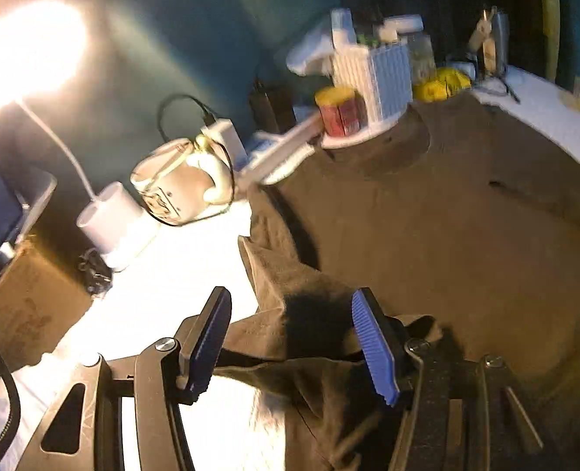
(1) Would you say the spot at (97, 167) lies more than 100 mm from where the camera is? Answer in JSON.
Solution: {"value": true}
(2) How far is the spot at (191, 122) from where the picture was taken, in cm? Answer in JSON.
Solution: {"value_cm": 32.2}
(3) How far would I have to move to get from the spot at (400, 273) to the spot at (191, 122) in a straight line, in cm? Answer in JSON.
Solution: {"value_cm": 31.1}
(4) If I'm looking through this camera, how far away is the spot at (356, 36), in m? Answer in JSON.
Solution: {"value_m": 0.306}
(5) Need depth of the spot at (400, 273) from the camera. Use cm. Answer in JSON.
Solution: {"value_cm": 19.6}
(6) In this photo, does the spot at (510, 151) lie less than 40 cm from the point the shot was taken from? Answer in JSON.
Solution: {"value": true}
